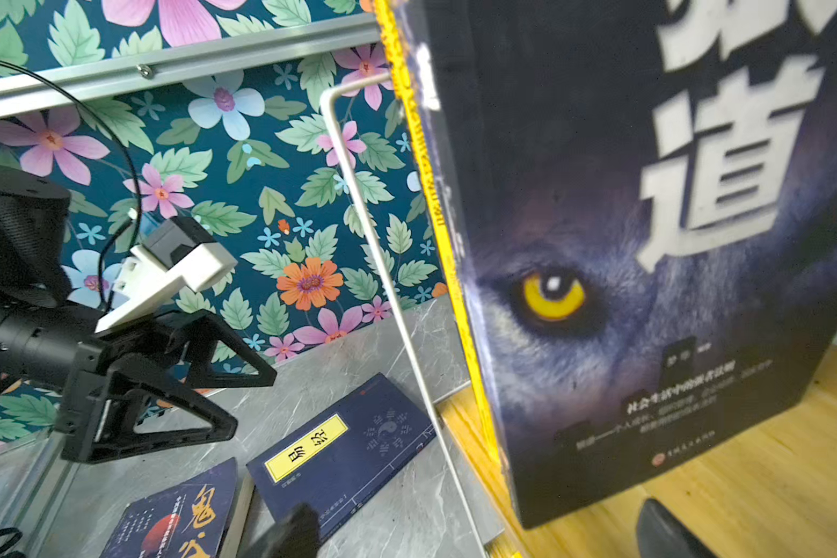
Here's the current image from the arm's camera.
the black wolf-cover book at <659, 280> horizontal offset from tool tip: Right by 5.6 cm.
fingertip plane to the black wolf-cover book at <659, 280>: 3.6 cm.
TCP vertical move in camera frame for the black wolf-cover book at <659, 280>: Up.
